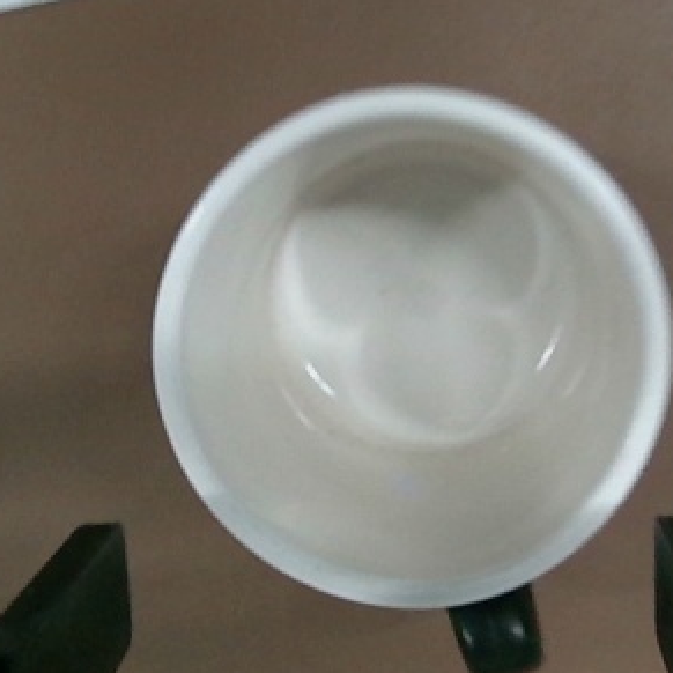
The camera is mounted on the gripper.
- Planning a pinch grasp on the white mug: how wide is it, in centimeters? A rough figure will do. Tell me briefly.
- About 13 cm across.
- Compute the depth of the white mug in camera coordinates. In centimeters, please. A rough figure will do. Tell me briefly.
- The camera is 24 cm from the white mug.
